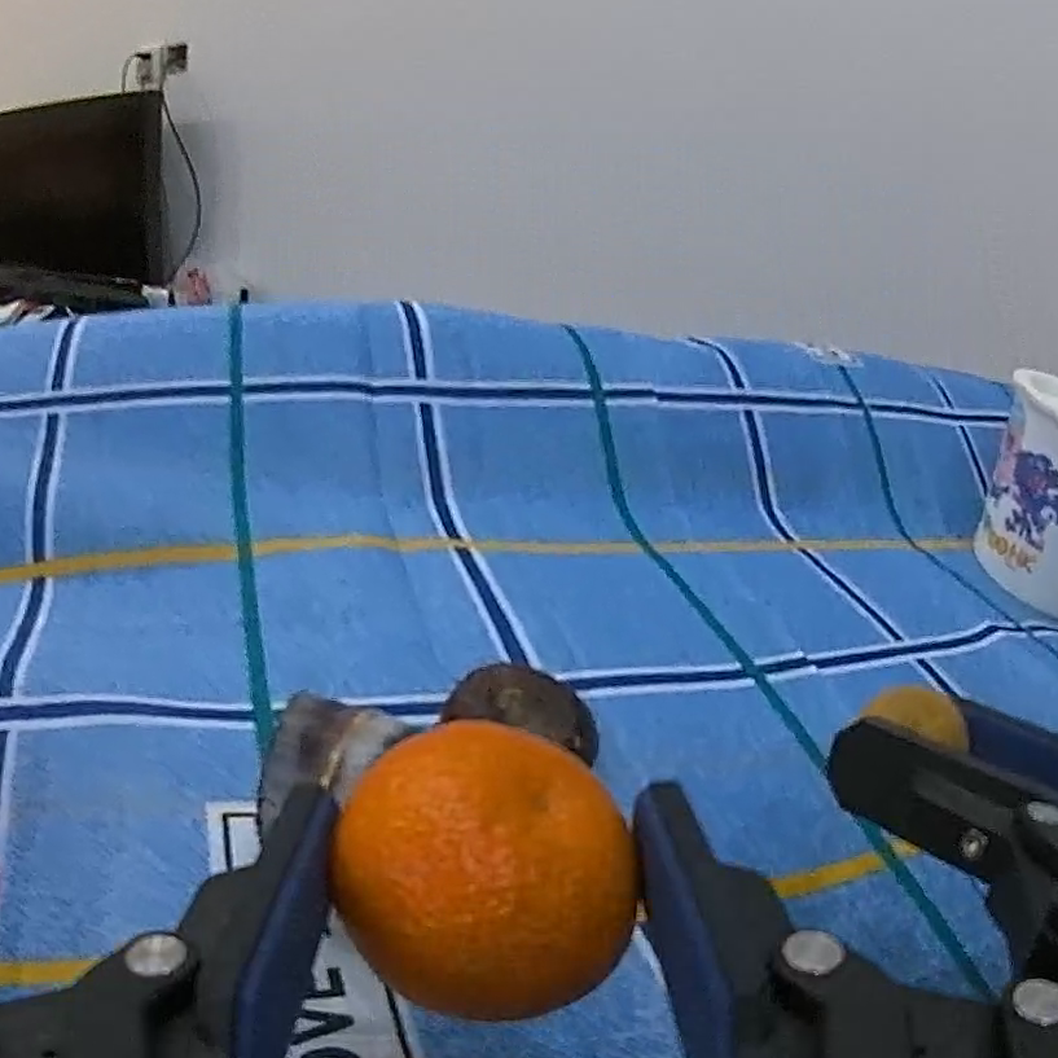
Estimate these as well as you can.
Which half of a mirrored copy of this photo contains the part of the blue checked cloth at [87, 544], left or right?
right
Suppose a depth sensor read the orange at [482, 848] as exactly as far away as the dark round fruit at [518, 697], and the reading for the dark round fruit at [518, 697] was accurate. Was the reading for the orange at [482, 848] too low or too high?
too high
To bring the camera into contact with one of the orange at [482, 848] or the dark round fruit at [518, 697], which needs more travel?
the dark round fruit
